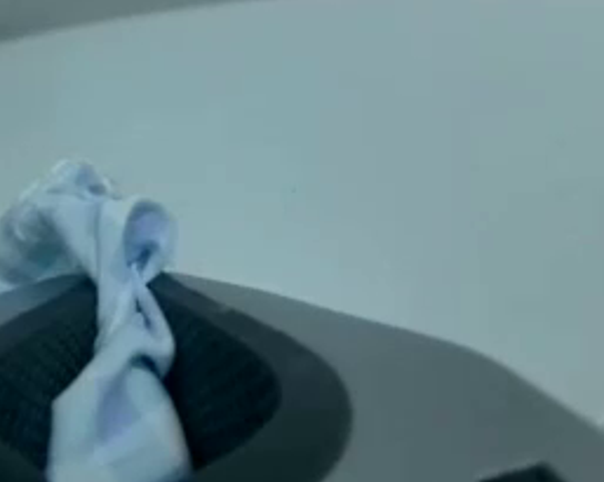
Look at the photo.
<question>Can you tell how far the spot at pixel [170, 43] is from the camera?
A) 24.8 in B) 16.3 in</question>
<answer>B) 16.3 in</answer>
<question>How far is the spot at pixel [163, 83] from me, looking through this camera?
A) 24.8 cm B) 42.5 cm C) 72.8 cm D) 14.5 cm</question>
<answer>B) 42.5 cm</answer>
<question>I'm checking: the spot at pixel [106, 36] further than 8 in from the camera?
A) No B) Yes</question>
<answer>B) Yes</answer>
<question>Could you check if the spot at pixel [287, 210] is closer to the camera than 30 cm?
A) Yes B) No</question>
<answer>B) No</answer>
